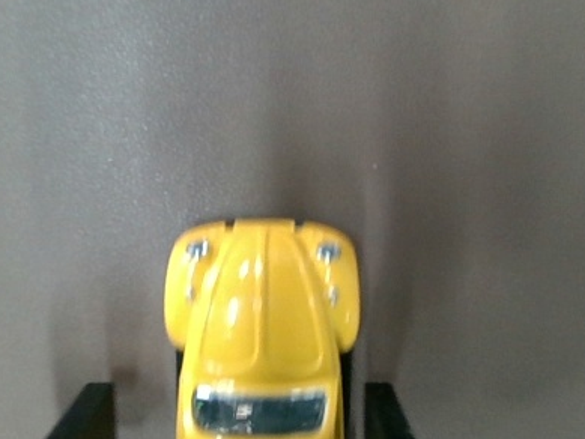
Of the car at (263, 390) and pixel (197, 158), the more distant from the viewpoint is pixel (197, 158).
From where the picture was taken, pixel (316, 48) is about 144 millimeters away.
The camera is separated from pixel (468, 194) by 151 millimeters.
The distance between the lens and pixel (96, 107) is 145 millimeters.
For pixel (358, 337) versus pixel (286, 430), the deeper object is pixel (358, 337).
In camera coordinates, pixel (442, 358) has a depth of 159 millimeters.
